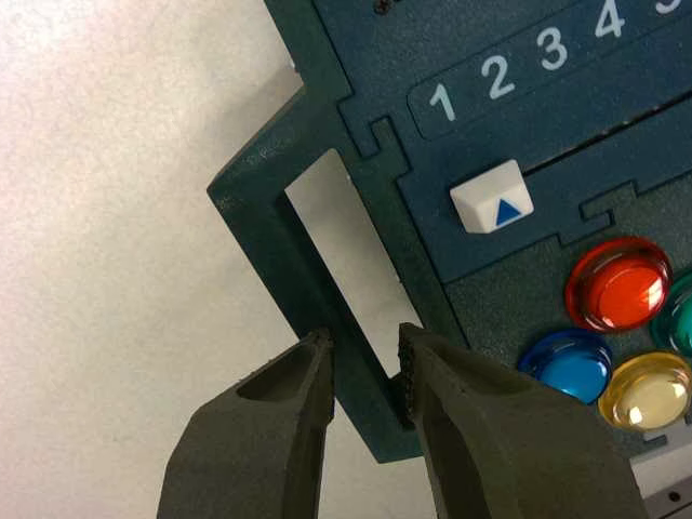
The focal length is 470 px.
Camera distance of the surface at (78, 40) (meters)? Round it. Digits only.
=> 0.18
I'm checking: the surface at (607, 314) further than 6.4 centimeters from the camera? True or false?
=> True.
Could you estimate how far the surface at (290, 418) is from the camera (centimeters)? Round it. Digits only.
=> 8
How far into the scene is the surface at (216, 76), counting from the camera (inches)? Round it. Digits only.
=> 8
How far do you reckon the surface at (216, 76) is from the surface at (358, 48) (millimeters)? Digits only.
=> 100
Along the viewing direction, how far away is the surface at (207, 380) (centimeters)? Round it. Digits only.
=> 25
